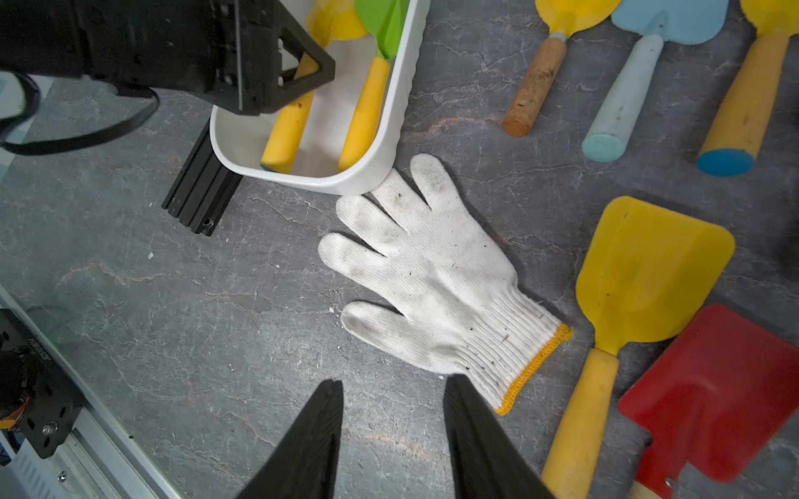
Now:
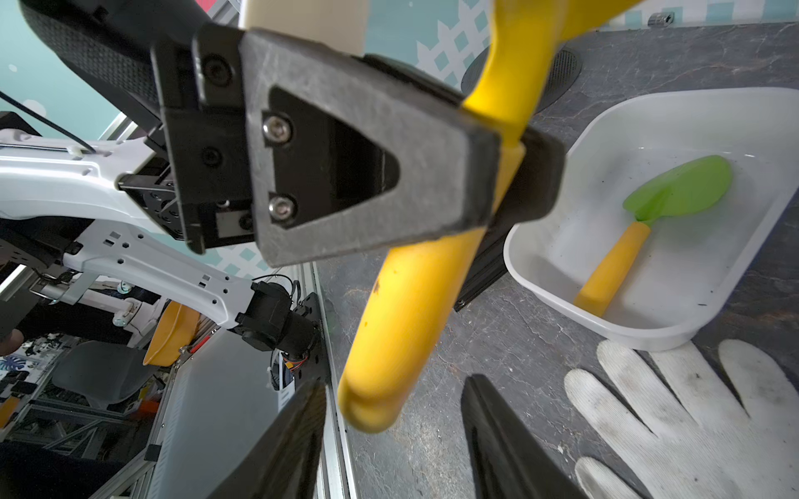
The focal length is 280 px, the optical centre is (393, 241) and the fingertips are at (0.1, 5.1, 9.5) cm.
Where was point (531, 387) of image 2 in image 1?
[298, 272]
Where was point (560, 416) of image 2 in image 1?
[326, 283]
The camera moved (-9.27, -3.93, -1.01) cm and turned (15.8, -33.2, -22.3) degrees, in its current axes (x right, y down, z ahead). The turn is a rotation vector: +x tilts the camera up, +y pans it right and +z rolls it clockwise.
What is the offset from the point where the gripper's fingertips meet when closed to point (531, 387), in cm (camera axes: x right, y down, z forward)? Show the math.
In image 1: (298, 272)
Lens distortion: small
Corrected for the turn = (298, 272) rotated by (-15.8, 33.2, 22.3) degrees = (441, 344)
Shift in x = 441 − 531 = -90 px
Pixels from centre = 441 − 393 = 48 px
Depth = (focal length × move right − pixels from centre × move ahead) ÷ shift = (280 × (-9.27) − 48 × (-1.01)) ÷ (-90) = (-2595.6 − (-48.48)) ÷ (-90) = -2547.12 ÷ (-90) = 28.3 cm
Right of the camera ≈ 14.0 cm
Down from the camera ≈ 13.8 cm
From the fingertips = (right, down, depth) − fingertips = (14.0, 13.8, 28.3) − (0.1, 5.1, 9.5) = (13.9, 8.7, 18.8) cm
Would the fingertips close on that exact spot? no
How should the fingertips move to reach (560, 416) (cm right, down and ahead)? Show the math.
In image 1: (326, 283)
Lens distortion: small
Corrected for the turn = (326, 283) rotated by (-15.8, 33.2, 22.3) degrees = (462, 370)
Shift in x = 462 − 560 = -98 px
Pixels from centre = 462 − 393 = 69 px
Depth = (focal length × move right − pixels from centre × move ahead) ÷ shift = (280 × (-9.27) − 69 × (-1.01)) ÷ (-98) = (-2595.6 − (-69.69)) ÷ (-98) = -2525.91 ÷ (-98) = 25.8 cm
Right of the camera ≈ 15.5 cm
Down from the camera ≈ 15.1 cm
From the fingertips = (right, down, depth) − fingertips = (15.5, 15.1, 25.8) − (0.1, 5.1, 9.5) = (15.4, 10.0, 16.3) cm
Would the fingertips close on that exact spot? no
